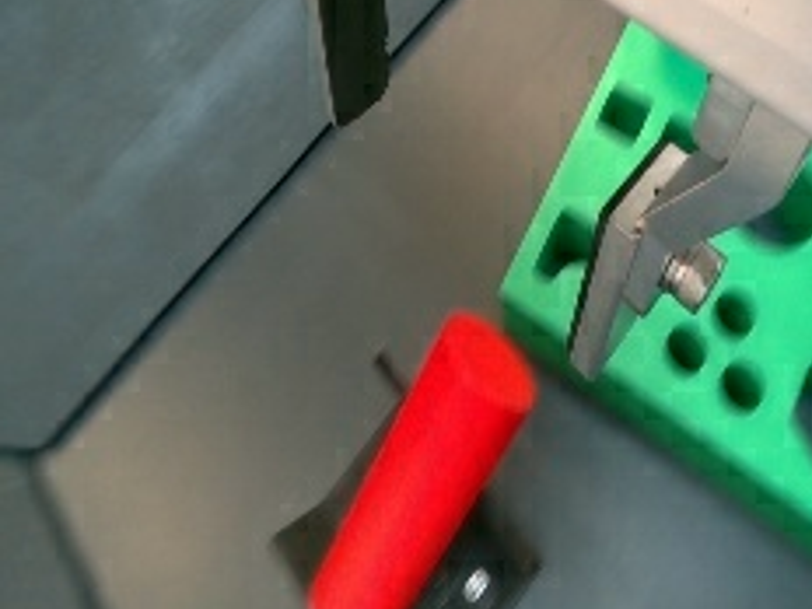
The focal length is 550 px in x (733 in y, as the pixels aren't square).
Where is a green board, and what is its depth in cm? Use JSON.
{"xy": [782, 386], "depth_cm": 29.1}
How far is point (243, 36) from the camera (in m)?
0.403
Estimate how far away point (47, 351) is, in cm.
38.9
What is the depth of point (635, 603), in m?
0.318
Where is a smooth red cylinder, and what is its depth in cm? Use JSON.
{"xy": [474, 390], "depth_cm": 23.2}
